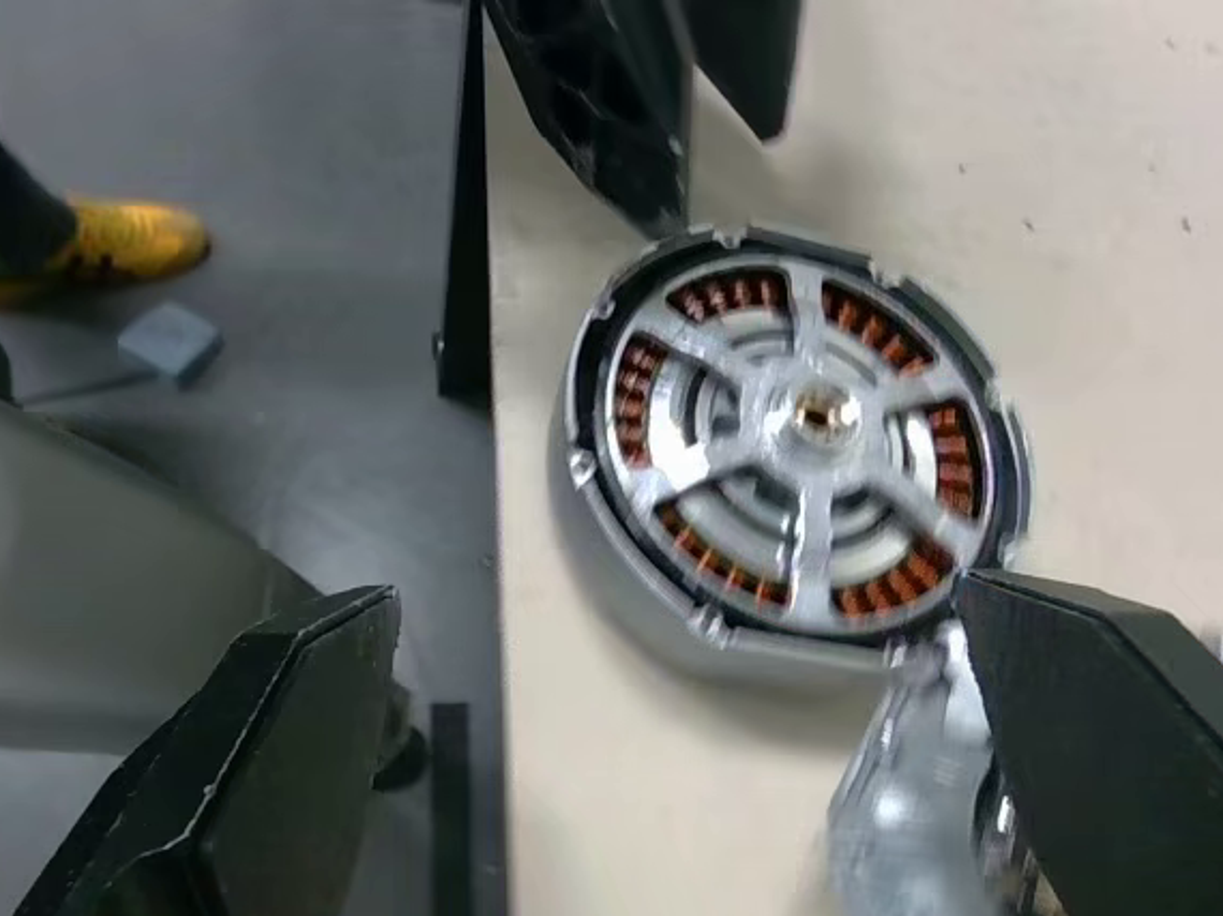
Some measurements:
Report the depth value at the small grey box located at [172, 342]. Roughly 0.87 meters.
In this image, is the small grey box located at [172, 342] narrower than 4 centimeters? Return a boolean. false
